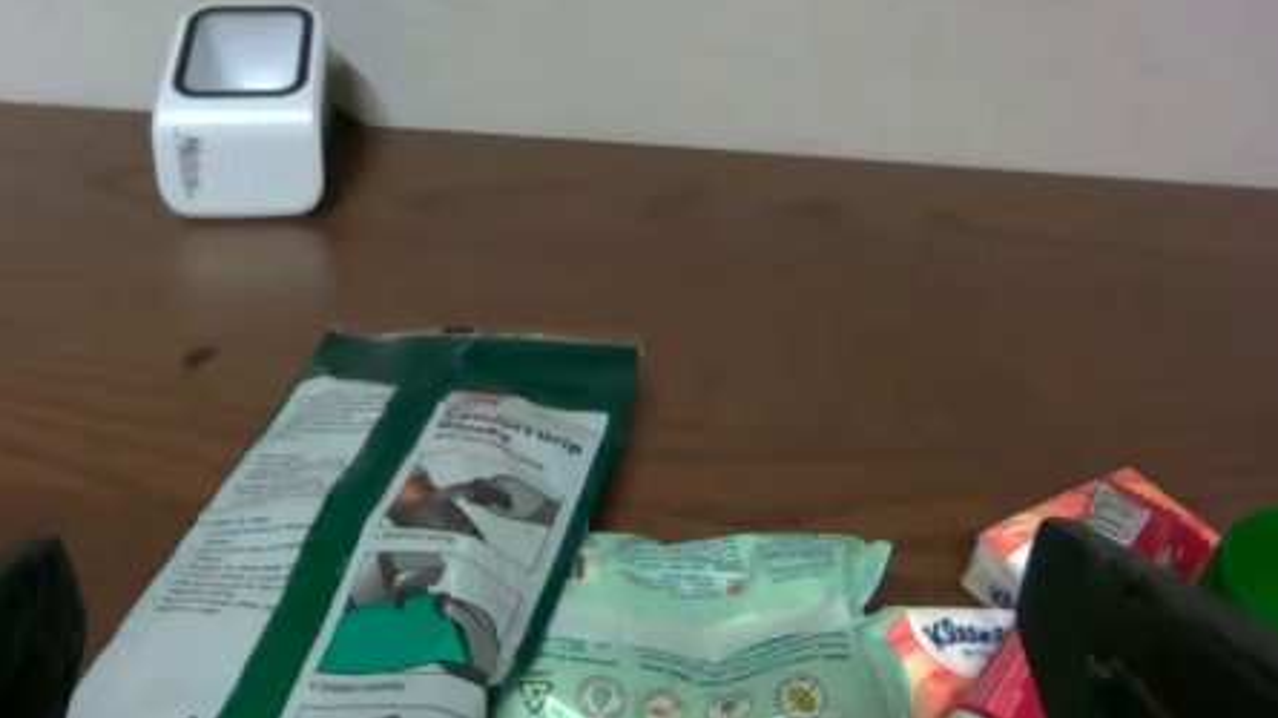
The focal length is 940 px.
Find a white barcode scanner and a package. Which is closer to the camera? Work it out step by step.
White barcode scanner: at (239, 107), depth: about 48.9 cm
Package: at (334, 621), depth: about 25.7 cm
Depths: 25.7 < 48.9
Closer: package
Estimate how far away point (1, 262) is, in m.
0.466
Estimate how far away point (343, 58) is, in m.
0.615
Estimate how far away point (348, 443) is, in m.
0.325
